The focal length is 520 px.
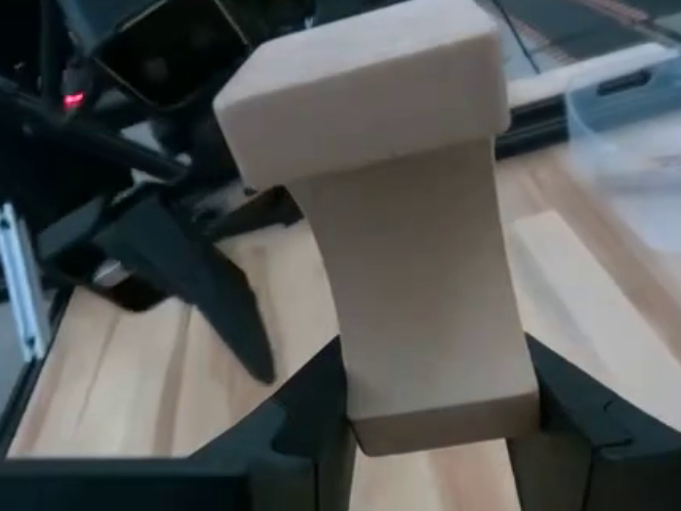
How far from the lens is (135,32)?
0.164m

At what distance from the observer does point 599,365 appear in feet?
1.098

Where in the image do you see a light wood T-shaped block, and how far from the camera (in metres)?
(394, 219), 0.085 metres

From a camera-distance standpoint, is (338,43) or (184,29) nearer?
(338,43)

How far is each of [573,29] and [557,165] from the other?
313.0cm

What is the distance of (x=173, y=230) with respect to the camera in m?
0.188

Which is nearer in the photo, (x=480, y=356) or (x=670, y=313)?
(x=480, y=356)

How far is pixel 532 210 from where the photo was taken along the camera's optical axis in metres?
0.476

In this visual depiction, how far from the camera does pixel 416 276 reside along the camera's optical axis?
0.087 meters

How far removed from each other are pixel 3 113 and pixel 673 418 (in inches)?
22.43

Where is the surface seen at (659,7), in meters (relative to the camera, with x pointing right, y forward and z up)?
(1.983, 3.060, 1.543)

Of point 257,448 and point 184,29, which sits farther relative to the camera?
point 184,29

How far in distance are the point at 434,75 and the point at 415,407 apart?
52 millimetres

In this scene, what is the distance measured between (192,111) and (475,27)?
0.152 metres

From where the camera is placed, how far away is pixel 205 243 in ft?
0.635

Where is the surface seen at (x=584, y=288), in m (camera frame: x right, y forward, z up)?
(0.192, 0.388, -0.026)

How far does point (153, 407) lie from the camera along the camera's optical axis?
40.9 cm

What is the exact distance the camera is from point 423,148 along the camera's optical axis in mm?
72
